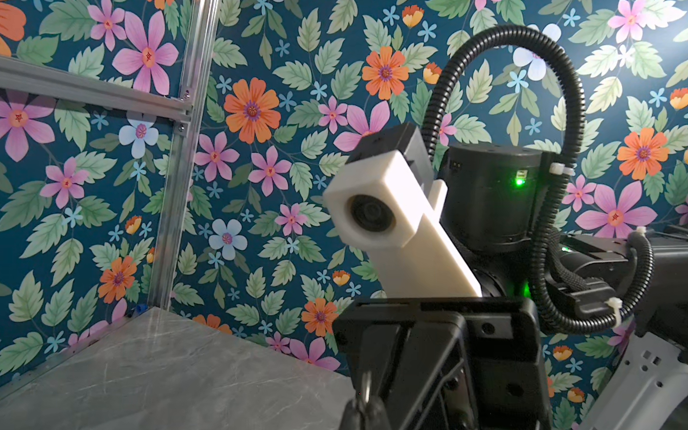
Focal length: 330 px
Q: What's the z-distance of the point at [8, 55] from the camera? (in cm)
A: 40.7 cm
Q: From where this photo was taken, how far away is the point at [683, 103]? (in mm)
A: 560 mm
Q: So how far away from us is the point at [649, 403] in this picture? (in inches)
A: 12.8 in
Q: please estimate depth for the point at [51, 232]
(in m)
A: 0.512 m
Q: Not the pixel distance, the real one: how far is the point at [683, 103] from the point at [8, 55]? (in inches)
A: 39.7 in
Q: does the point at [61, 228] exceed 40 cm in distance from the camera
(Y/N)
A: Y
